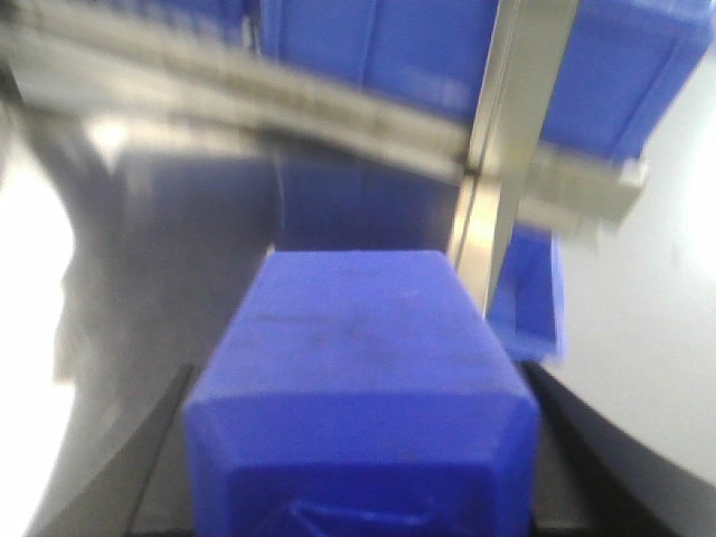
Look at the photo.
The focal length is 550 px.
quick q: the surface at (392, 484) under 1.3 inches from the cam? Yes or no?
no
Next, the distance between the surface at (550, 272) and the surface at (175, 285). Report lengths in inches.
Straight line: 33.9 inches.
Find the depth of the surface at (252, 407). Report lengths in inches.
2.9 inches or so.
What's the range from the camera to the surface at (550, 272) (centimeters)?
I'd say 111.0 centimeters.
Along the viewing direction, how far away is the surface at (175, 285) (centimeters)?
Roughly 43.1 centimeters.
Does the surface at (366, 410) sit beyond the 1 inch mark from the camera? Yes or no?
yes
